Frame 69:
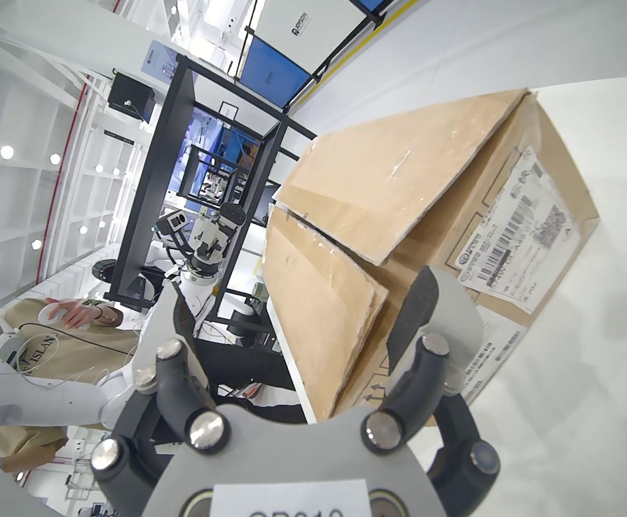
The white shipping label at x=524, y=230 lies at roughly 13.9cm from the camera.
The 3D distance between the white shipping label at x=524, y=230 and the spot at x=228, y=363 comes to 98.4cm.
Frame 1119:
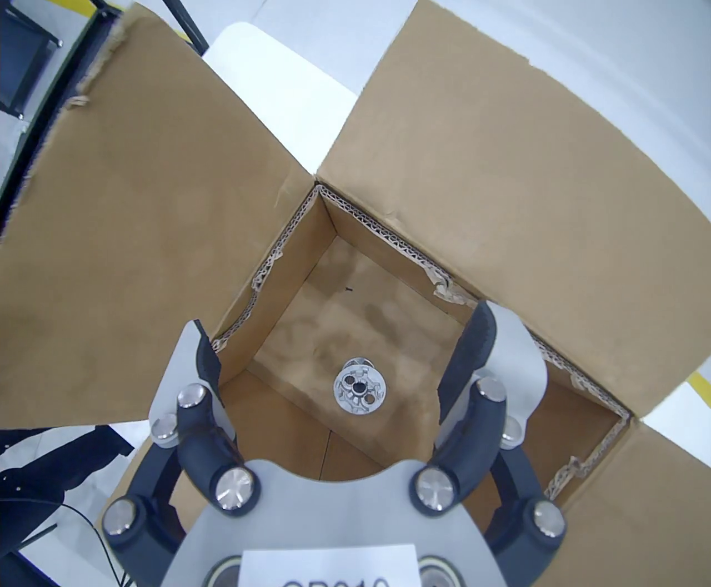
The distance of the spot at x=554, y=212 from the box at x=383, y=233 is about 11.3cm.
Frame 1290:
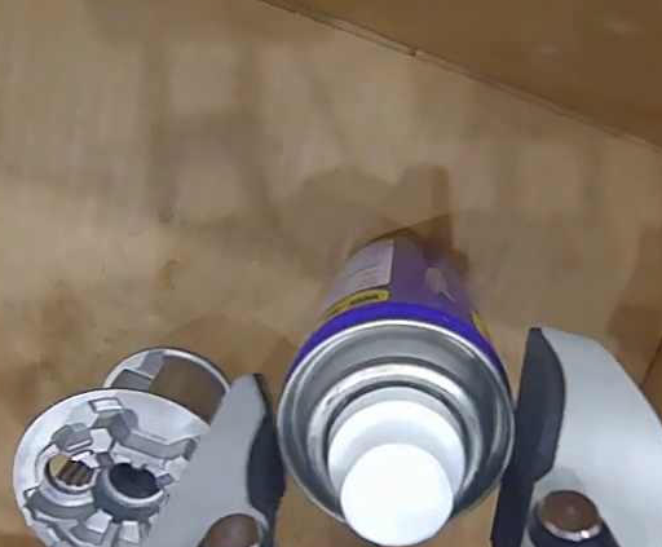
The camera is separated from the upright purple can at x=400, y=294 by 11.4cm.
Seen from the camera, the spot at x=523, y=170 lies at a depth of 20.3cm.
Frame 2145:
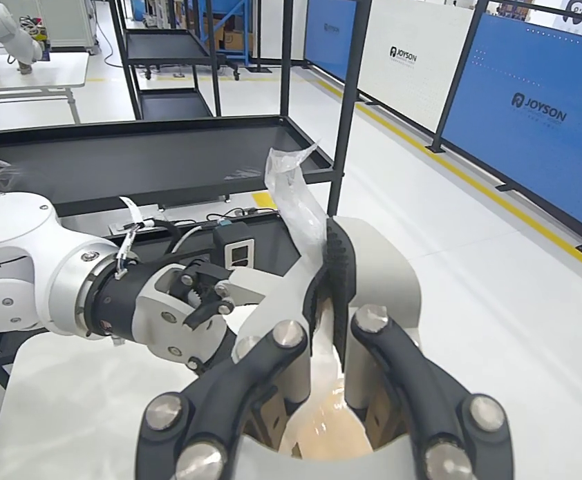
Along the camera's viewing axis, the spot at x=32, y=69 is 173.5cm out.
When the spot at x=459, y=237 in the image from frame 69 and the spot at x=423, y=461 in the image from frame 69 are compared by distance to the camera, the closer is the spot at x=459, y=237 in the image from frame 69.
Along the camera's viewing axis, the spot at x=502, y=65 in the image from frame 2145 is 191.1cm out.
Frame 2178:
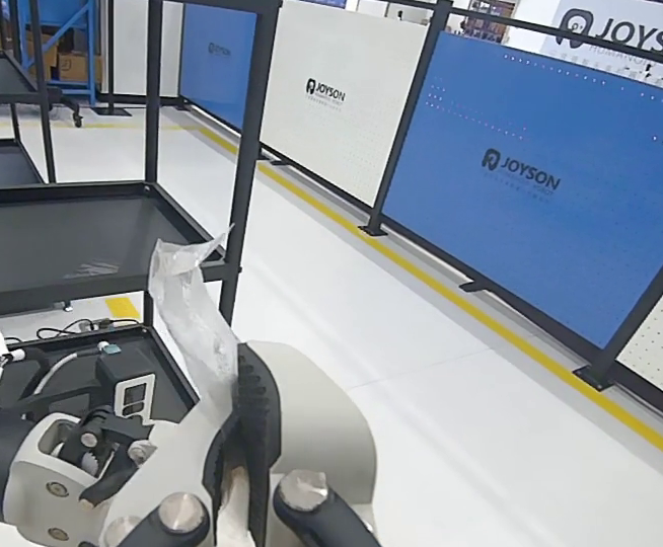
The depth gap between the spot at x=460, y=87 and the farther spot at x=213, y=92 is 137.8cm.
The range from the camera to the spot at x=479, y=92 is 237.5cm.
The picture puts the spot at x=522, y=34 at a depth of 229.1cm.
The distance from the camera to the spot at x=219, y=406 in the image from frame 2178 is 10.5cm.
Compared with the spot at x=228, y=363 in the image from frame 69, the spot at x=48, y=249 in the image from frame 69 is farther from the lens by 310.3cm.
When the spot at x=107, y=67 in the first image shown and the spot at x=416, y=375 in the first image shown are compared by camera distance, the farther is the spot at x=107, y=67 in the first image shown.
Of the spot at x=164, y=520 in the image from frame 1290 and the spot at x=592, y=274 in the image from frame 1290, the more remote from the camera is the spot at x=592, y=274 in the image from frame 1290.
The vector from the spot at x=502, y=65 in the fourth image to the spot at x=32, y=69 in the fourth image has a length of 266.2cm.
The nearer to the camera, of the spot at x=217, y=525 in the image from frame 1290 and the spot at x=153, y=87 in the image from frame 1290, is the spot at x=217, y=525 in the image from frame 1290.
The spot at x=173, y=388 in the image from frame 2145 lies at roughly 51.0cm from the camera.
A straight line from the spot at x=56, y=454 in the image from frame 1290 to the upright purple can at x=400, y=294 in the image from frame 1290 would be 11.0cm long.
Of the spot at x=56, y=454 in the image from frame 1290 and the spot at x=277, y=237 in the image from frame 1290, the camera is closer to the spot at x=56, y=454 in the image from frame 1290.
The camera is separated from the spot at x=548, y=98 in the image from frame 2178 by 216.8cm.
